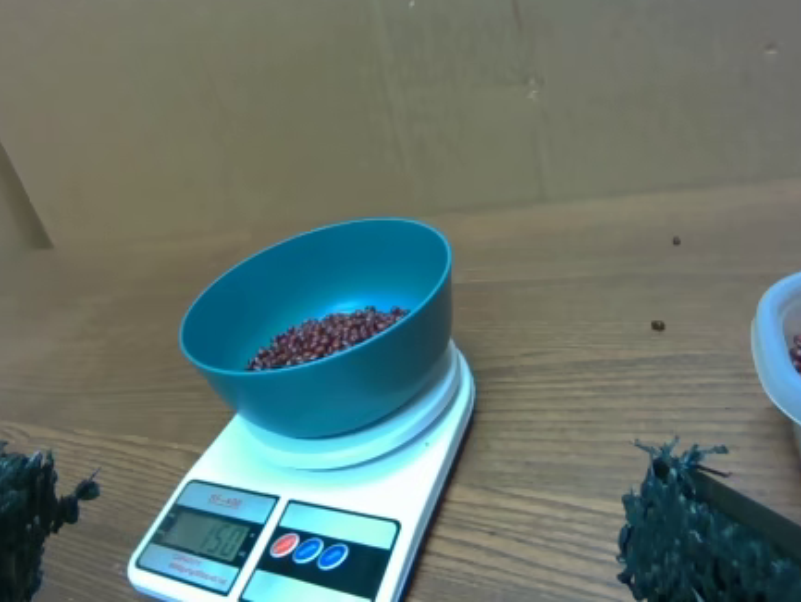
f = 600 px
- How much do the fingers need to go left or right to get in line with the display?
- left 8.3 centimetres
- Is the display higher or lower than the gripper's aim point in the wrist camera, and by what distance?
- down 19.8 centimetres
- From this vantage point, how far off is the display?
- approximately 32.7 centimetres
